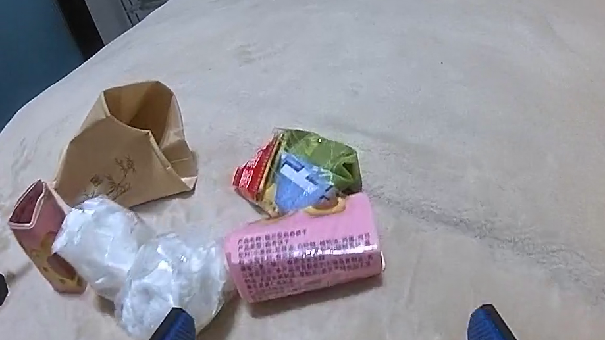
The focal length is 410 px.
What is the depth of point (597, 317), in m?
0.137
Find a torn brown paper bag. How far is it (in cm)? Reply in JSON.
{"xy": [130, 154], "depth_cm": 20.9}
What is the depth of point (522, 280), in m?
0.158
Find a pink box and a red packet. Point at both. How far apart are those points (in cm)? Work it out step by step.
Pink box: at (309, 248), depth ≈ 15.9 cm
Red packet: at (38, 216), depth ≈ 16.9 cm
Difference across the image ≈ 14.1 cm
Depth difference = 16.9 - 15.9 = 1.0 cm
Straight-line distance = √(difference across the image² + depth difference²) = √(14.1² + 1.0²) = 14.1 cm
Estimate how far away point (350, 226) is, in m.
0.163
